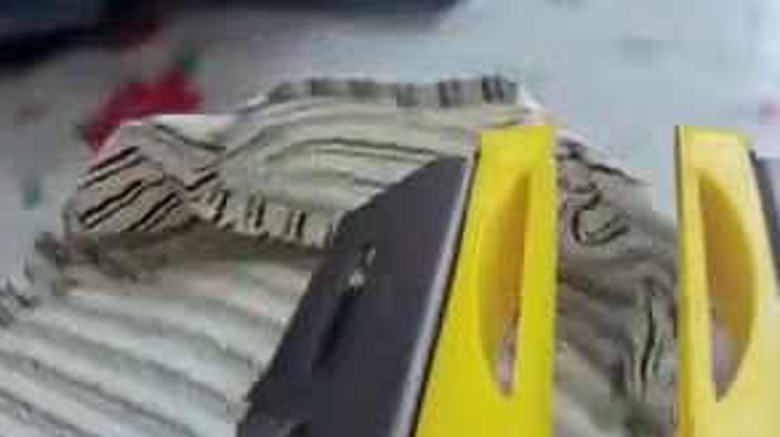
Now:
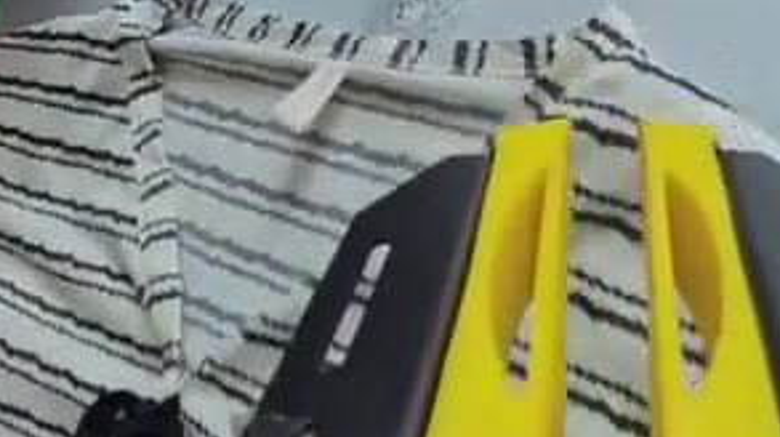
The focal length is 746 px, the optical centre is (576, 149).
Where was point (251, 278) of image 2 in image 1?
hidden
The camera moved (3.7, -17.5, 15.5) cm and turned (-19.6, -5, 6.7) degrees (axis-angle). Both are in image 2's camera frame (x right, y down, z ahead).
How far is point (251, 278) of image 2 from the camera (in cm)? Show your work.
Same point in image 1: hidden, so can't triangulate
Estimated depth ~ 29.7 cm
